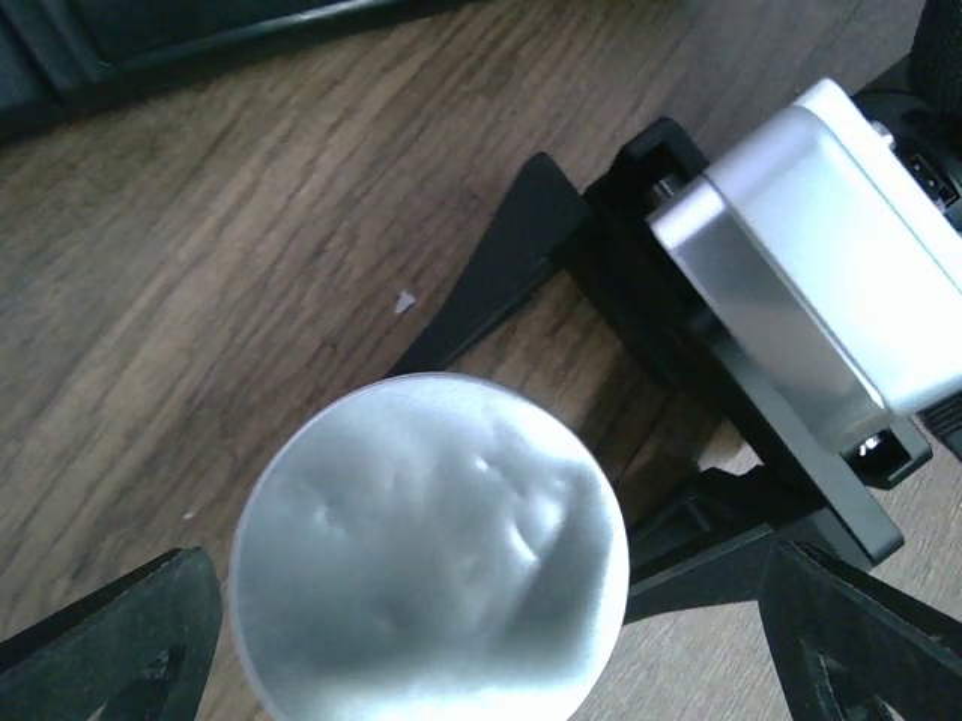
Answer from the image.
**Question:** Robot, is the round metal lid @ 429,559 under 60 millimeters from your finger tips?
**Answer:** Yes.

